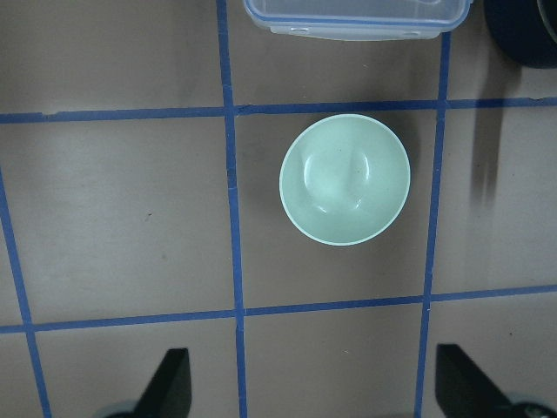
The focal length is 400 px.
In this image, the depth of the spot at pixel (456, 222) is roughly 0.492m.
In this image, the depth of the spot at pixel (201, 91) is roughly 0.425m.
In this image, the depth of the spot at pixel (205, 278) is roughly 0.478m.
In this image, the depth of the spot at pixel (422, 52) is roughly 0.438m.
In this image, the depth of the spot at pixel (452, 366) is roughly 0.131m.
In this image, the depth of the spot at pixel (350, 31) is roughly 0.359m.
